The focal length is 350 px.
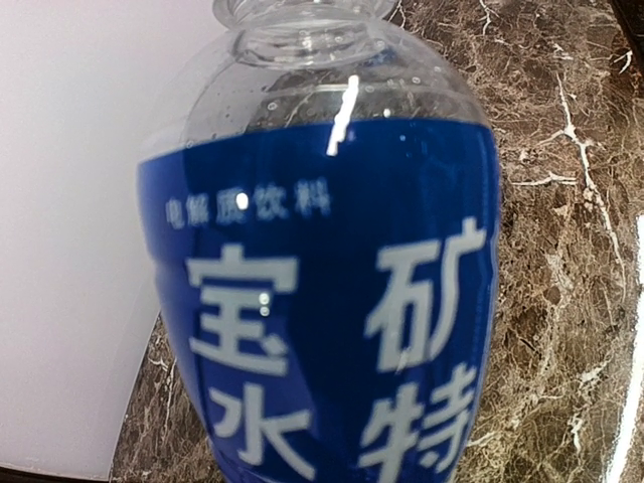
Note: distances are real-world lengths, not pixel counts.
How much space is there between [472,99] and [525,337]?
0.291m

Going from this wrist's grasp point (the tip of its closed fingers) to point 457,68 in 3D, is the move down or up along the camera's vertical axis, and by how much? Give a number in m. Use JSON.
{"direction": "up", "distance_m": 0.302}

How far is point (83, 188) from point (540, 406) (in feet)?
2.165

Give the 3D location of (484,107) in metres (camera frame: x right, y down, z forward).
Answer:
(0.214, -0.168, 0.372)

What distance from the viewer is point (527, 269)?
0.272 meters

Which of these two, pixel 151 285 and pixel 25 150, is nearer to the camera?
pixel 25 150

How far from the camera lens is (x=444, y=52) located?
17.78 inches

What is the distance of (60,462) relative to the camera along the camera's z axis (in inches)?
16.83

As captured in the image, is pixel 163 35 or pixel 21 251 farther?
pixel 163 35

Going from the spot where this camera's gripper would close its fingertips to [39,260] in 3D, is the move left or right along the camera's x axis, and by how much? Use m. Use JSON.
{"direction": "left", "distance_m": 0.436}

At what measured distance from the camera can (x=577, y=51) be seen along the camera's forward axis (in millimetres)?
317

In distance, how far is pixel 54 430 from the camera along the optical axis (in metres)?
0.429

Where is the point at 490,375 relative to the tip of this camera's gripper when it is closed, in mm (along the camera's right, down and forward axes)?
(148, 60, 160)

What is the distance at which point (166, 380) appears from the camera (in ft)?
1.586

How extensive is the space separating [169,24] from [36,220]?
1.464 ft

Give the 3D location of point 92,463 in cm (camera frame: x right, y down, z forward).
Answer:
(-42.7, 42.7, 47.6)

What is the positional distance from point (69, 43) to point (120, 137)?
200 millimetres

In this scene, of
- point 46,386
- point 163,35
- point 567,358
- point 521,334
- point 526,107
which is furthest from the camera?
point 163,35

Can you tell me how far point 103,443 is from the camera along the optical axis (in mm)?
500

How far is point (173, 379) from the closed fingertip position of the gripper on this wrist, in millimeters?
467

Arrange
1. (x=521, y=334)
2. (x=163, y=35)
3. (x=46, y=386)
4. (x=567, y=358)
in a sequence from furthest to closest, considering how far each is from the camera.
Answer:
(x=163, y=35), (x=46, y=386), (x=521, y=334), (x=567, y=358)

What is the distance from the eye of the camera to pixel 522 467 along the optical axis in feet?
0.656

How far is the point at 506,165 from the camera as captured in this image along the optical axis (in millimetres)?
324

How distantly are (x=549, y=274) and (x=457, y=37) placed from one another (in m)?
0.406

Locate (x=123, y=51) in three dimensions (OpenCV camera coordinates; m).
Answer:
(-0.343, -0.344, 0.494)

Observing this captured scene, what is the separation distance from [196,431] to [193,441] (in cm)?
1.6

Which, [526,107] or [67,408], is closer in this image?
[526,107]
